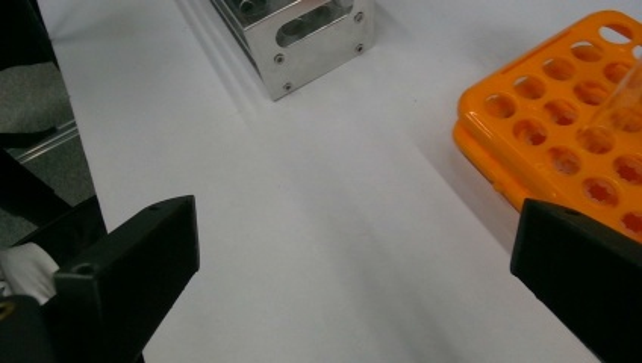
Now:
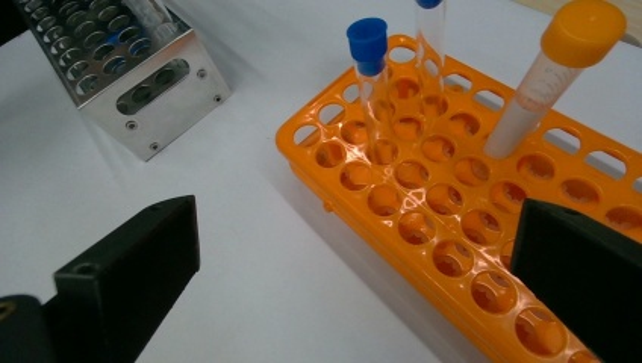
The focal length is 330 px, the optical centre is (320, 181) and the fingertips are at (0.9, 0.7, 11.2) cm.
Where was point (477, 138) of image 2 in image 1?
out of view
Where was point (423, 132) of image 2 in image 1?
out of view
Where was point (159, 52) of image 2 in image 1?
out of view
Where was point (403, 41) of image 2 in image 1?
[618, 19]
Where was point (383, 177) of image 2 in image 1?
[599, 166]
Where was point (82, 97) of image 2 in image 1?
[248, 18]
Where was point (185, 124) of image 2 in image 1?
[322, 69]
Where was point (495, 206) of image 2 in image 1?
out of view
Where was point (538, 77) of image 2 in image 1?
out of view
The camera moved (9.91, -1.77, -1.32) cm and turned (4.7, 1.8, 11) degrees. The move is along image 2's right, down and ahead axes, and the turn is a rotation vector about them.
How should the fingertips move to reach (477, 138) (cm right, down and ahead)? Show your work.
Match in image 1: out of view, so can't triangulate
Depth ~ 18.6 cm
Right of the camera = (x - centre x) * depth / focal length = (477 - 320) * 18.6 / 330 = 8.8 cm
Down from the camera = (y - centre y) * depth / focal length = (138 - 181) * 18.6 / 330 = -2.4 cm
Offset = (right, down, depth) - fingertips = (8.8, -2.4, 18.6) - (0.9, 0.7, 11.2) = (7.9, -3.1, 7.4) cm
Would closing now pinch that exact spot? no
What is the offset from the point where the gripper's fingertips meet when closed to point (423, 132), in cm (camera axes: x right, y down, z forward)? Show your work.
Match in image 1: out of view, so can't triangulate
Depth ~ 19.5 cm
Right of the camera = (x - centre x) * depth / focal length = (423 - 320) * 19.5 / 330 = 6.1 cm
Down from the camera = (y - centre y) * depth / focal length = (132 - 181) * 19.5 / 330 = -2.9 cm
Offset = (right, down, depth) - fingertips = (6.1, -2.9, 19.5) - (0.9, 0.7, 11.2) = (5.2, -3.6, 8.3) cm
Would closing now pinch that exact spot? no
